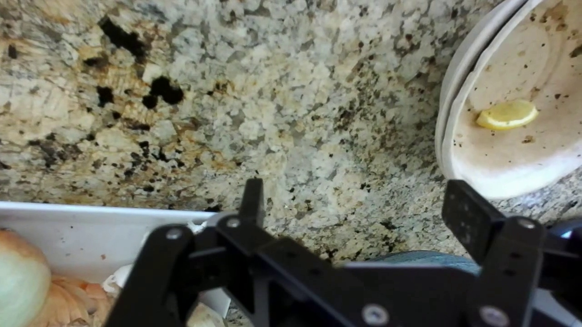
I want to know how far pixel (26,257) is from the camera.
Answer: 22.3 cm.
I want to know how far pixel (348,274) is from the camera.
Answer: 8.1 cm.
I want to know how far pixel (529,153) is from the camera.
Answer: 33.0 cm.
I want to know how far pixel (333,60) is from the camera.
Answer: 26.2 cm.
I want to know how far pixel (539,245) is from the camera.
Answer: 9.9 cm.
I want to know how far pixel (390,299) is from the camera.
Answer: 8.1 cm.
